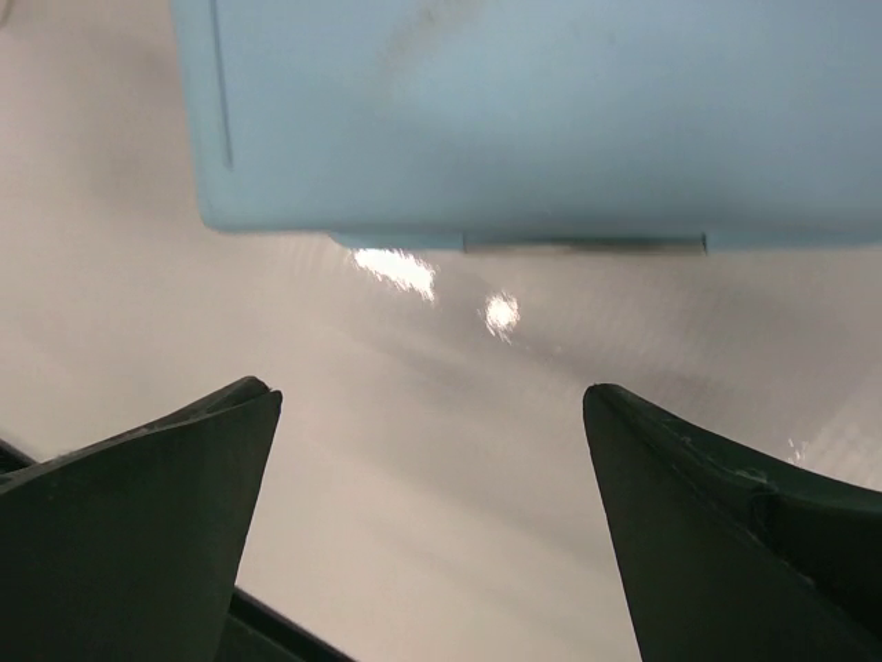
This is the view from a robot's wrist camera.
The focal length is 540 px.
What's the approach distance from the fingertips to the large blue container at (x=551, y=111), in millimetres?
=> 22 mm
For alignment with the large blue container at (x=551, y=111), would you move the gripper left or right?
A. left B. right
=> B.
